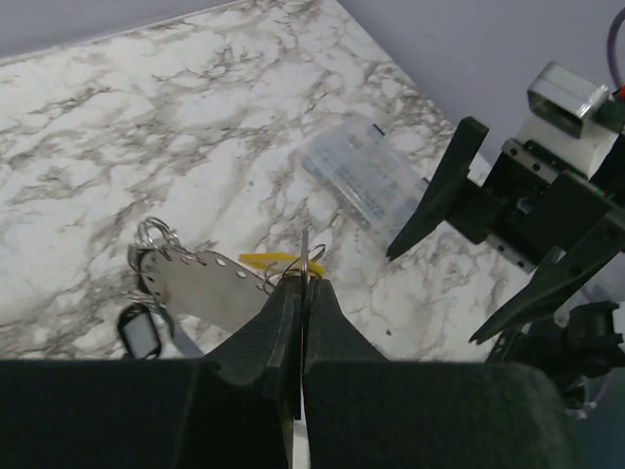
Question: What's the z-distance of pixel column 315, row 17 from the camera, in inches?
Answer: approximately 31.4 in

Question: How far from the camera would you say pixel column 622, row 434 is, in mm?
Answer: approximately 641 mm

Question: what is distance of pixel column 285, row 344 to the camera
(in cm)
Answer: approximately 8.5 cm

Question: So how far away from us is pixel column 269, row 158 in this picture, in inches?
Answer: approximately 23.8 in

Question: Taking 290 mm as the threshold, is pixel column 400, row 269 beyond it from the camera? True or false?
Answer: true

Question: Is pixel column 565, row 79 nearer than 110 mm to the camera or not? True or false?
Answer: false

